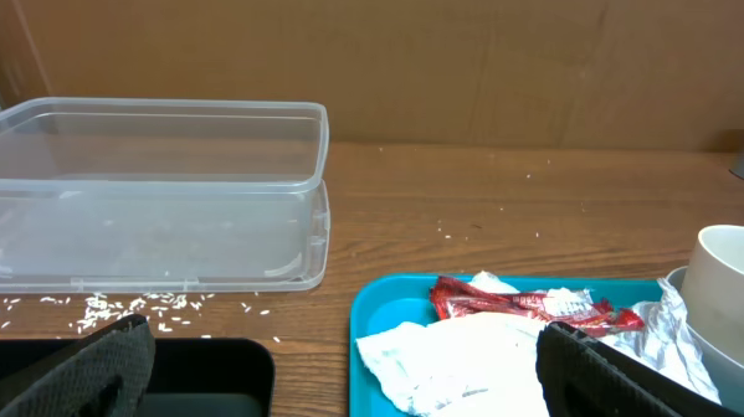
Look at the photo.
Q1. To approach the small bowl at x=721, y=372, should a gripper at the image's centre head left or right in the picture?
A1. right

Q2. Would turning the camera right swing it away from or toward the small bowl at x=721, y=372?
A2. toward

